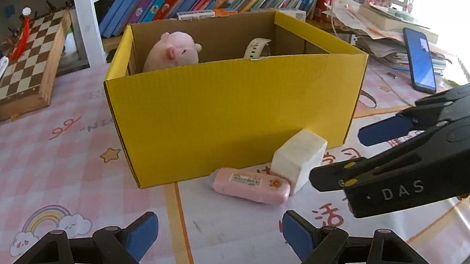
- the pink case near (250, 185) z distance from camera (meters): 0.218
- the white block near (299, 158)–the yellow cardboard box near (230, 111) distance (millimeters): 72
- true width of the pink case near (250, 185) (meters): 0.026
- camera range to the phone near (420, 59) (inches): 16.0
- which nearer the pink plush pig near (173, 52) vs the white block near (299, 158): white block
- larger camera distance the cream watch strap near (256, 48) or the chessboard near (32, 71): chessboard
